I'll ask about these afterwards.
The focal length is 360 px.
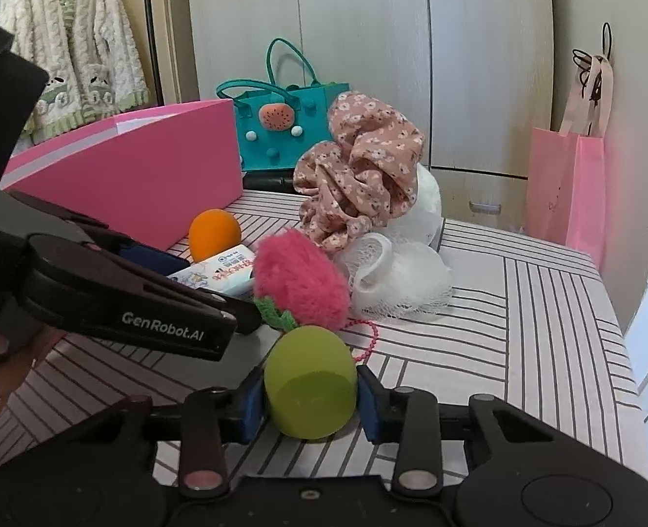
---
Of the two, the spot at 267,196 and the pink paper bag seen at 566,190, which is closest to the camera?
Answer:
The closer one is the spot at 267,196.
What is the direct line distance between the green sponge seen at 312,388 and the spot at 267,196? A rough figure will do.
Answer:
Just about 0.30 meters.
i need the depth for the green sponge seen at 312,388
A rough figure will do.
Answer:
Estimated at 0.12 meters.
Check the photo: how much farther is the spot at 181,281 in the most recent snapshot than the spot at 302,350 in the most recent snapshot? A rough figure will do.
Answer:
It's 0.08 meters deeper.
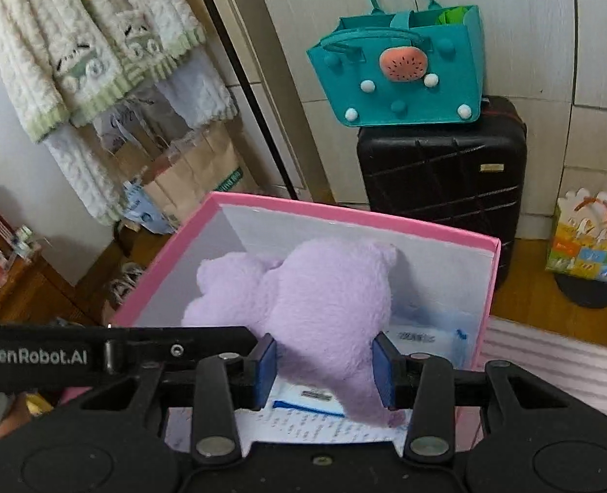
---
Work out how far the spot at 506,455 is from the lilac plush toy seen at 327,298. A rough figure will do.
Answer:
My estimate is 0.10 meters.
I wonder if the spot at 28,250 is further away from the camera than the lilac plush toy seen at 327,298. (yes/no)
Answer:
yes
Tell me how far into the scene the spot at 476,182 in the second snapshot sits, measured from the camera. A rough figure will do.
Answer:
0.66 meters.
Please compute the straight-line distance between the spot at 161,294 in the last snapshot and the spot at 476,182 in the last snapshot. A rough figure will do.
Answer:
Around 0.63 meters.
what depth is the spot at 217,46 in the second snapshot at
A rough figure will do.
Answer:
Around 0.99 meters.
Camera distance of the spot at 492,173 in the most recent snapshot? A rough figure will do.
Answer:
About 0.63 meters from the camera.
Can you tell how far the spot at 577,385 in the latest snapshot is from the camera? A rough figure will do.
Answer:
I'd say 0.19 meters.
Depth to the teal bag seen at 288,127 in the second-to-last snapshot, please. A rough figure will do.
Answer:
Looks like 0.82 meters.
